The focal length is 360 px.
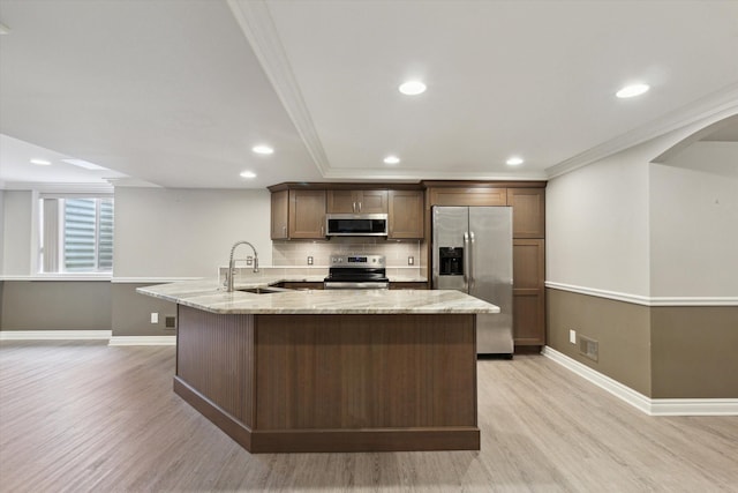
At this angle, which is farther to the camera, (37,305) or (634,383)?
(37,305)

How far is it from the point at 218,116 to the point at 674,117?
10.7 feet

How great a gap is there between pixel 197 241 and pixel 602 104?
4.84 m

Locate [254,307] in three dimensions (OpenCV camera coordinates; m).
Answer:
(-0.68, 0.36, 2.16)

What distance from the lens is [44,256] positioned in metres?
5.38

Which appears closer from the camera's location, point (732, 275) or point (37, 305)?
point (732, 275)

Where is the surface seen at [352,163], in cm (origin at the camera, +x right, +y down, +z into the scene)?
(-19, -96, 418)

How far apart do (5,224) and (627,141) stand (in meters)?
7.88

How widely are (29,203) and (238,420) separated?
5360 millimetres

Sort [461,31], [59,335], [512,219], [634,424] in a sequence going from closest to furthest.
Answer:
[461,31], [634,424], [512,219], [59,335]

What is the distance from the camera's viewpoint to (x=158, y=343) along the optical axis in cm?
491

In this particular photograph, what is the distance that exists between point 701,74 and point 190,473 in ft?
12.1

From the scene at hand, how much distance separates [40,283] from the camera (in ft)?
17.3

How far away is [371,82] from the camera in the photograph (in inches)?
86.2

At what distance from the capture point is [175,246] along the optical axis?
5.05 metres

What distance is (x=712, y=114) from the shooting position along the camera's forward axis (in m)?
2.44

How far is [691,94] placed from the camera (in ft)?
7.71

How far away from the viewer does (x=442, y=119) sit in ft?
9.19

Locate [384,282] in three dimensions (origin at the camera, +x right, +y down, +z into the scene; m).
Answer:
(0.20, 0.46, 4.64)

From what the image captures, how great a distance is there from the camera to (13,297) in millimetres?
5270

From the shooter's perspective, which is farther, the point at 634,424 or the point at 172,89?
the point at 634,424

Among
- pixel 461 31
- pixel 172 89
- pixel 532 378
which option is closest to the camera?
pixel 461 31

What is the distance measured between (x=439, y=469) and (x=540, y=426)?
97 centimetres
